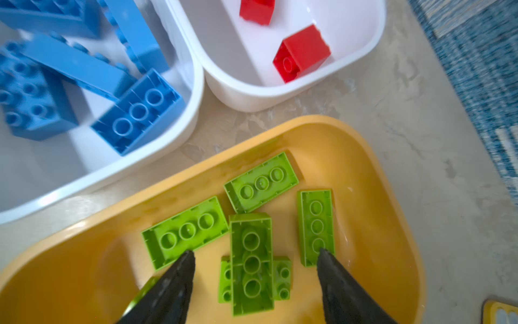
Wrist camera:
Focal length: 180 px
[request] A point further along the ray from the blue lego at (121, 11) past the green brick at (270, 179) lies on which side of the green brick at (270, 179), left or right?
[reply] Right.
[request] For someone looking through this camera's viewfinder, is the blue lego at (121, 11) on their left or right?
[reply] Left.
[request] If the camera were centred on the blue brick at (150, 106) and should pan to centre the green brick at (270, 179), which pan direction would be an error, right or left?
[reply] Left.
[request] Which would a vertical shutter slit moving right-to-left across the frame expose last, the blue brick at (150, 106) or the red lego at (303, 53)?
[reply] The blue brick.
